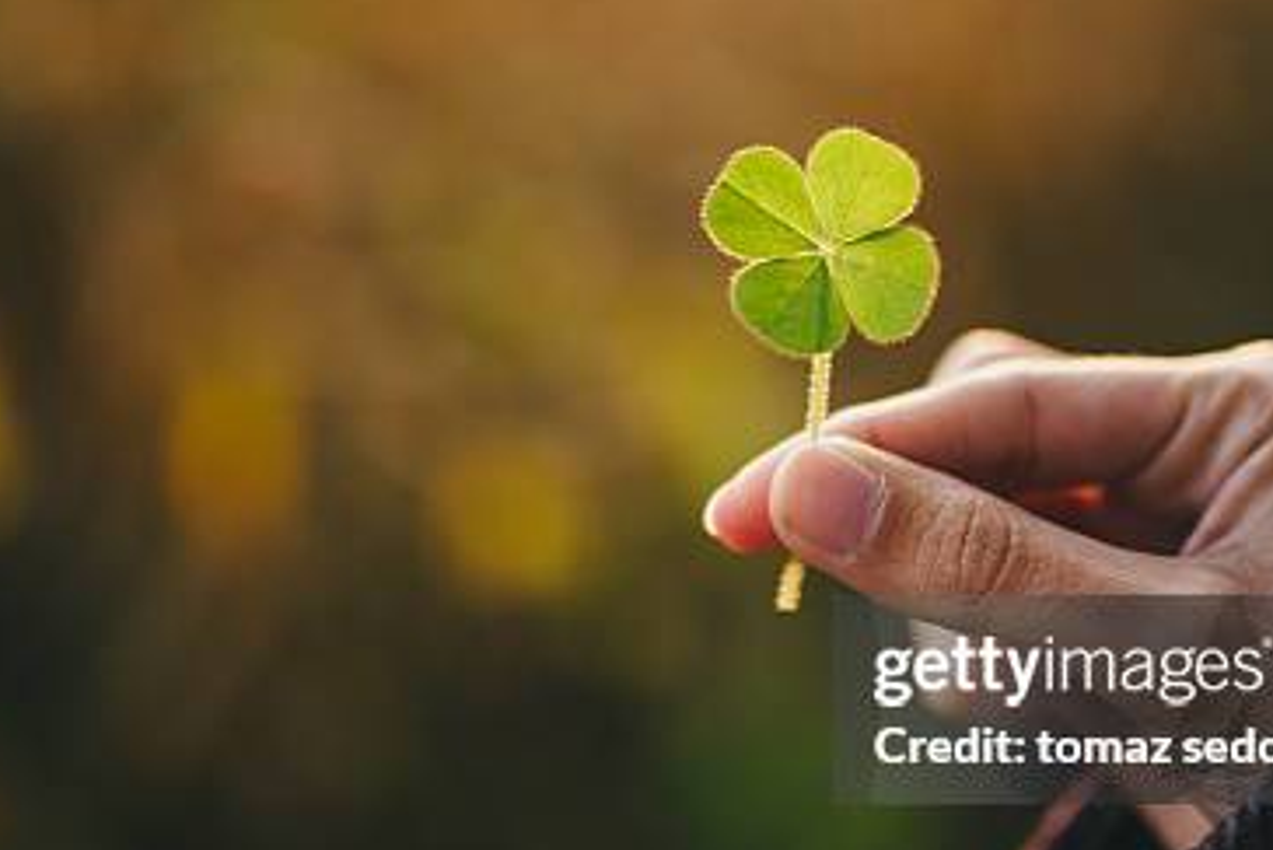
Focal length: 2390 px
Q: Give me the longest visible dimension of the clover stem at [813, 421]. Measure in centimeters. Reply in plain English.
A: Physically, the clover stem at [813, 421] is about 4 centimetres in length.
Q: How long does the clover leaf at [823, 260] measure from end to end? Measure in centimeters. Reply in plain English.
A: The span of the clover leaf at [823, 260] along its longest direction is 7 centimetres.
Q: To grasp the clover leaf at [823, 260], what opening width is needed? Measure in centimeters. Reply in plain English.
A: The clover leaf at [823, 260] is roughly 3 centimetres across.
